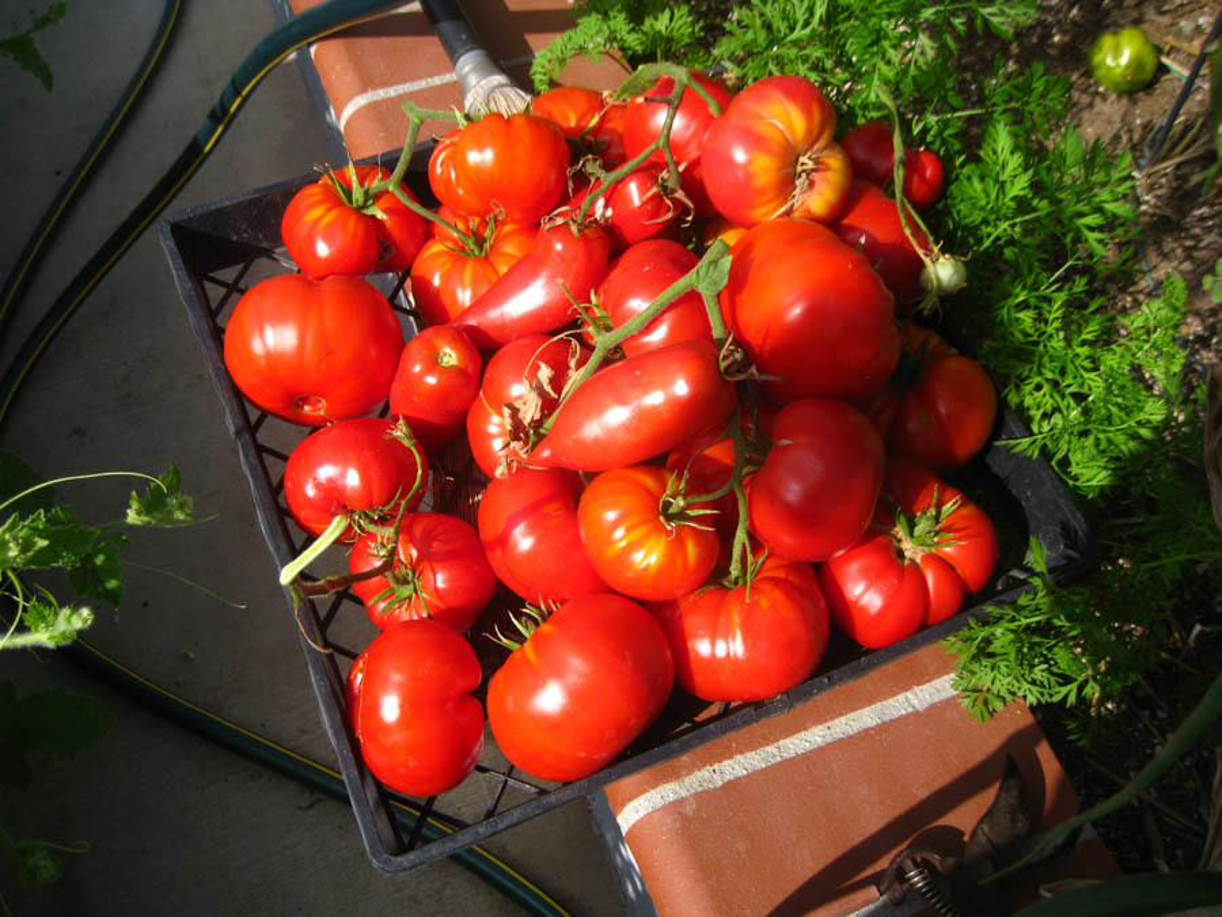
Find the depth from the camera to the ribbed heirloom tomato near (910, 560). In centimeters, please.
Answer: 63.4 centimeters
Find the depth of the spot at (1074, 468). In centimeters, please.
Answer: 65.9 centimeters
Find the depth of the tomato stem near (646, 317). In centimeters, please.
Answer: 54.9 centimeters
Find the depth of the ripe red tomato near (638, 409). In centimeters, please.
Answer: 55.5 centimeters
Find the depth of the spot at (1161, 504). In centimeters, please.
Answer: 65.8 centimeters
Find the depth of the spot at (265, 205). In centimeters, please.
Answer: 76.5 centimeters
